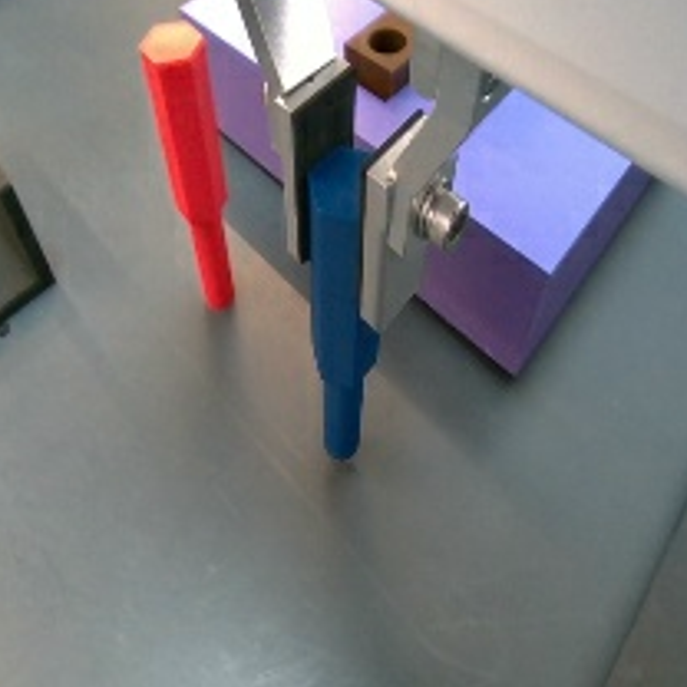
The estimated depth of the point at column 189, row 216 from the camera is 0.214 metres.
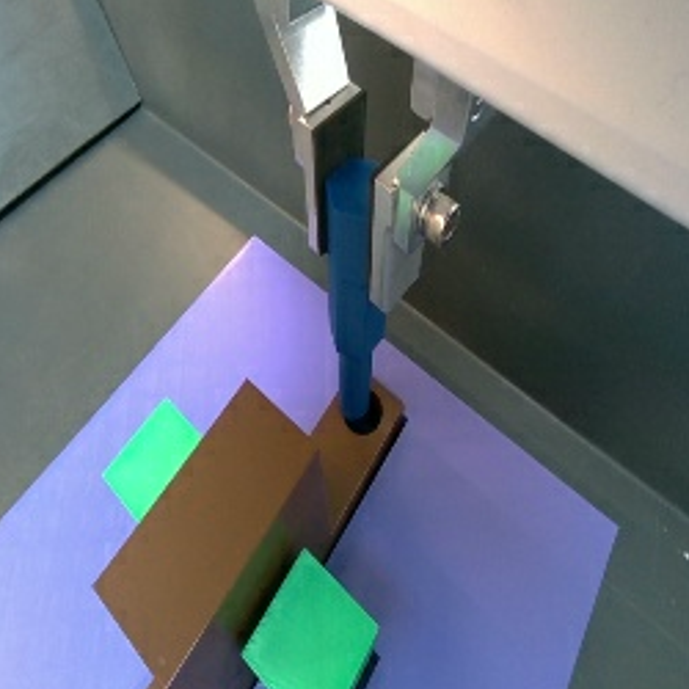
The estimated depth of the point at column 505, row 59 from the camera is 0.068 metres.
